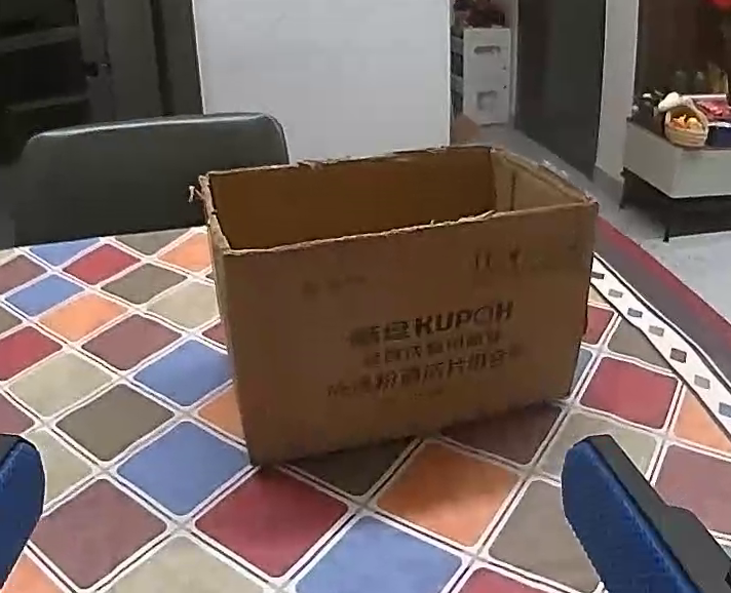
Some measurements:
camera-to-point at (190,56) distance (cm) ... 131
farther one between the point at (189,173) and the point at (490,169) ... point at (189,173)
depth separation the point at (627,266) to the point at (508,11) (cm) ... 275
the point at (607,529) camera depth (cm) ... 10
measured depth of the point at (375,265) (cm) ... 34
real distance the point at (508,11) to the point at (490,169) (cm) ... 335
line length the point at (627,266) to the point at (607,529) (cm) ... 57
